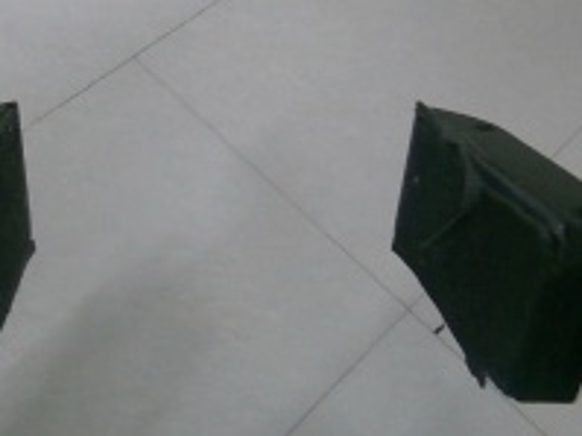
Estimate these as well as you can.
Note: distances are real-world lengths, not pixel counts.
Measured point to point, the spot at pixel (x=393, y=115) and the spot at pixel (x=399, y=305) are 0.051 m apart.
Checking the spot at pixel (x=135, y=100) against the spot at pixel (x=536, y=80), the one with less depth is the spot at pixel (x=135, y=100).
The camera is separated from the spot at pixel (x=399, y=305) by 0.146 m.
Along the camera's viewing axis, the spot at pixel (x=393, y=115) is 0.169 m out.
